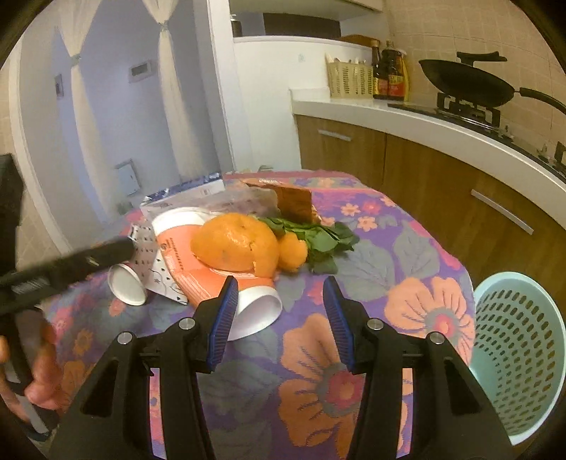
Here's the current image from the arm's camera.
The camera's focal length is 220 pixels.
Compare the depth of pixel 415,167 and the desk @ 389,247. Which is farther?

pixel 415,167

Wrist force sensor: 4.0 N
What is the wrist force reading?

The wrist force reading is 4.0 N.

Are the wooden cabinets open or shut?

The wooden cabinets are shut.

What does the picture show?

It shows a robot gripper near a cluttered table with a flowered cloth in a kitchen.

I'm trying to tell which is farther from the camera, pixel 236,137 or pixel 262,378.

pixel 236,137

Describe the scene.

A table with a floral cloth holds a pile of mixed items, including orange and white pieces and something green and leafy. Behind it is a kitchen counter with a black wok on a stove and some bottles, above wooden cabinets. Dark gripper fingers show at the bottom, and a pale perforated bin stands on the right.

From where this photo was taken, how far away is pixel 113,313? (Unit: inches)

7.3

how far is it pixel 277,48 to the desk @ 389,247
(Unit: inches)

28.1

